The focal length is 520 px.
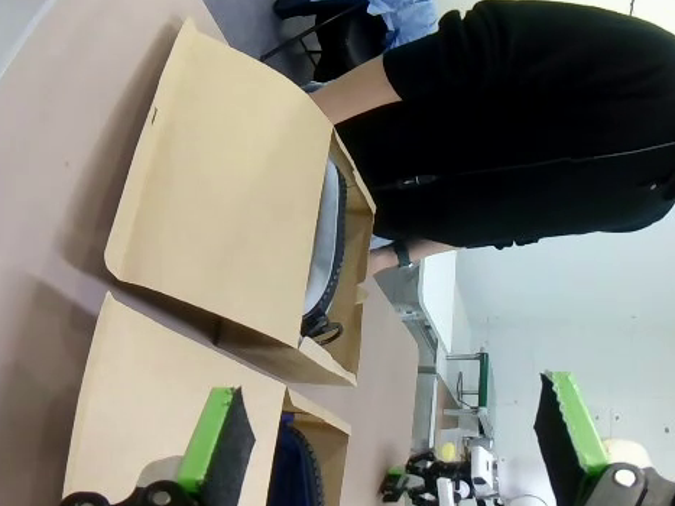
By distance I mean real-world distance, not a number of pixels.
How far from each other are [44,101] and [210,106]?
15.0 centimetres

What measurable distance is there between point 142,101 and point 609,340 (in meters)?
4.491

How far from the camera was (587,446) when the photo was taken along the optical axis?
3.99 inches

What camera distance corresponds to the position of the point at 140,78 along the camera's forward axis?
380 millimetres

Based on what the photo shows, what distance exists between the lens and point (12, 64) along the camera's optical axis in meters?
0.264

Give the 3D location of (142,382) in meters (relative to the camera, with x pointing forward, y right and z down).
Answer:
(0.298, -0.120, 0.078)

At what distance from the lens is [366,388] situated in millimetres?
884

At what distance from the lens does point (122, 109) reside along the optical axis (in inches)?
14.24

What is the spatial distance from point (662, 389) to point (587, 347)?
2.505 feet

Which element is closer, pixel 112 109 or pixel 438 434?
pixel 112 109

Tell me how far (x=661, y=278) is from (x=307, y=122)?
161.46 inches

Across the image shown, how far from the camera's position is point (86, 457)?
0.249 m

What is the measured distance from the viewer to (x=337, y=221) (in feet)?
1.756

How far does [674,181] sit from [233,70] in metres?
0.673

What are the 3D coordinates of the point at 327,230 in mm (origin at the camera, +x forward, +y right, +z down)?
(519, -10, -22)

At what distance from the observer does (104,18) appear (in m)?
0.335

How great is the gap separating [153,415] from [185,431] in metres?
0.032

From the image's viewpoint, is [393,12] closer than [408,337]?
No

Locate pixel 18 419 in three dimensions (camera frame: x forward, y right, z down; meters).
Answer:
(0.266, -0.196, 0.100)

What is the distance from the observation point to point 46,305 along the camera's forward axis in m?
0.298

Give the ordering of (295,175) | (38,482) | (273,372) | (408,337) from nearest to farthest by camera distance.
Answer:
(38,482) → (295,175) → (273,372) → (408,337)

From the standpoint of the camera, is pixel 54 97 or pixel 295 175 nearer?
pixel 54 97

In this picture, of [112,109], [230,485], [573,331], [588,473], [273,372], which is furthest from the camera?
[573,331]
